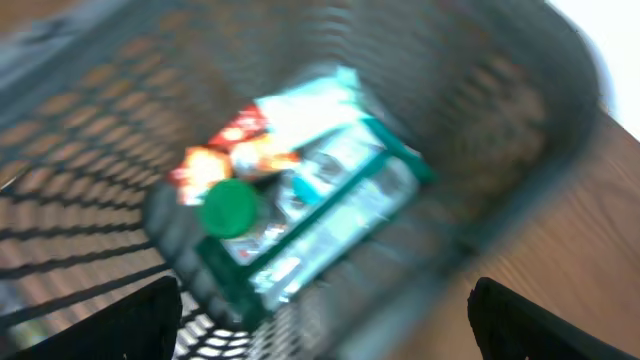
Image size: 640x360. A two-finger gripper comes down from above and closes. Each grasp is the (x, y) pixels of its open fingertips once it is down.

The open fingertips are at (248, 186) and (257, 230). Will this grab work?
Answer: No

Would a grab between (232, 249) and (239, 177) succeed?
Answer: Yes

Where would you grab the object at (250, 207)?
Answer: [[223, 247], [252, 177]]

